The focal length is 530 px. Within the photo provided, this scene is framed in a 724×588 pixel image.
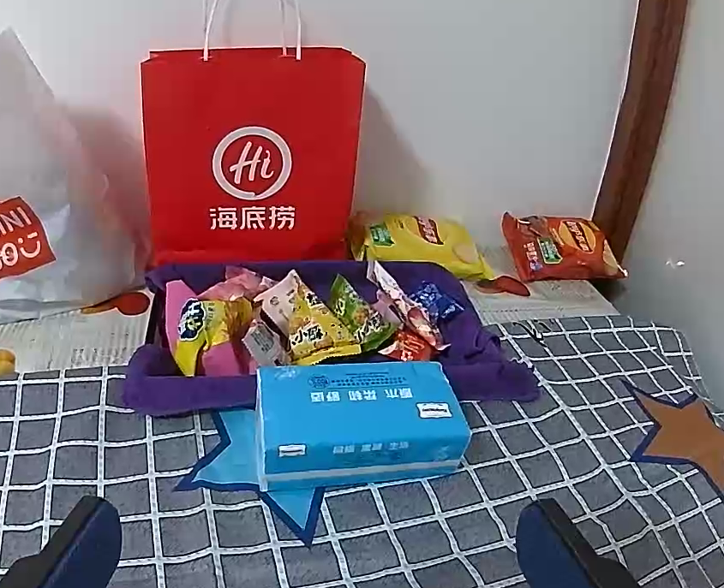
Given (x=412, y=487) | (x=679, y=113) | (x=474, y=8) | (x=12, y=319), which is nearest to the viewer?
(x=412, y=487)

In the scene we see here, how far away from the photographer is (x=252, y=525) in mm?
343

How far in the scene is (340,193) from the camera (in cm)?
58.2

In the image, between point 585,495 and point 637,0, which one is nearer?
point 585,495

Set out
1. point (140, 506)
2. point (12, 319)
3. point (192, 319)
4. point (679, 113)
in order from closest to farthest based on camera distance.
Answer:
point (140, 506), point (192, 319), point (12, 319), point (679, 113)

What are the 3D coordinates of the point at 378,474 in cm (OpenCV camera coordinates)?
(1.4, 13.6, 38.4)

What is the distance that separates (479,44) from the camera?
2.093 ft

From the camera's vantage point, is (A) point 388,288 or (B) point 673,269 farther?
(B) point 673,269

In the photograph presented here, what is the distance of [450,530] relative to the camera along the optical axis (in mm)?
362

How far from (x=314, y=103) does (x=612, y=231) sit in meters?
0.56

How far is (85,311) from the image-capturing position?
1.777ft

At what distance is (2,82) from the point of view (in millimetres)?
369

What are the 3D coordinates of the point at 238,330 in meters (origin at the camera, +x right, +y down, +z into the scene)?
(-0.110, 0.032, 0.460)

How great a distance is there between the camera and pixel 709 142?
614 mm

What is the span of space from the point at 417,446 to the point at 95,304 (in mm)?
406

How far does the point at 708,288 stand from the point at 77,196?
2.629 ft

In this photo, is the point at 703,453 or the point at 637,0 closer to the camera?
the point at 703,453

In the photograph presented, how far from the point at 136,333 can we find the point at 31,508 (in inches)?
9.39

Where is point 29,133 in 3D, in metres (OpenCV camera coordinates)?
(-0.306, -0.163, 0.410)

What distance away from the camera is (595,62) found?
686 mm

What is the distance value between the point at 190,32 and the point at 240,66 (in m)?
0.12

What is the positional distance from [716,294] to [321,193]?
0.55 metres

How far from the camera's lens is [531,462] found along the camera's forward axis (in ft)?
1.40
